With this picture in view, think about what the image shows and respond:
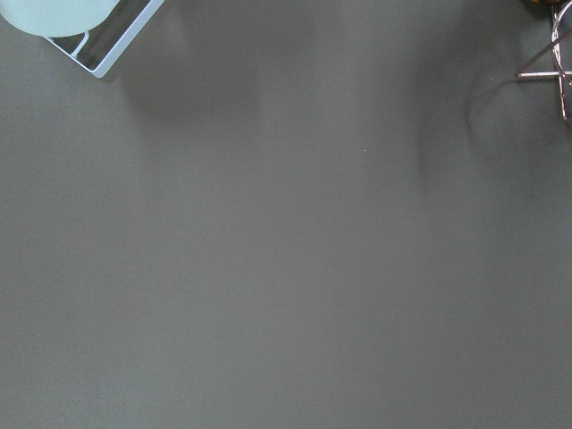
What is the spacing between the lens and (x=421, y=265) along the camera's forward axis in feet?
1.169

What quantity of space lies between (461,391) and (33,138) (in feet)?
1.408

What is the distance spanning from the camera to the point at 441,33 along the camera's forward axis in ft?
1.202

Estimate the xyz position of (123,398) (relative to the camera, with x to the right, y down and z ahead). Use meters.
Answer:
(-0.138, 0.154, 0.352)

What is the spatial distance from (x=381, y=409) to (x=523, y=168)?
0.240 meters

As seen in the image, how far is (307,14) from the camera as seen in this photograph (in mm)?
368

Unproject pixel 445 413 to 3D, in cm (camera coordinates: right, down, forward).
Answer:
(13.4, 16.6, 35.0)

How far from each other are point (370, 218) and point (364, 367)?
0.416 feet

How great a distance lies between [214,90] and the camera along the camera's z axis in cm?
36.5

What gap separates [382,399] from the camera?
0.351 m

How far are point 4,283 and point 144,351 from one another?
0.443 feet

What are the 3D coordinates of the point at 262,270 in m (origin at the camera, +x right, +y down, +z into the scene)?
(-0.021, 0.046, 0.357)

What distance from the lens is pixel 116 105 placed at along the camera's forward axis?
365mm

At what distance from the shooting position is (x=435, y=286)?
35.5cm

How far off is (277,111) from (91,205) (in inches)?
7.13

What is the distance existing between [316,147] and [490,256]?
176 millimetres

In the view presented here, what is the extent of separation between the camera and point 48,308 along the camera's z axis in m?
0.356

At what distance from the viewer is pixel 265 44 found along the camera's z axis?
0.367 meters
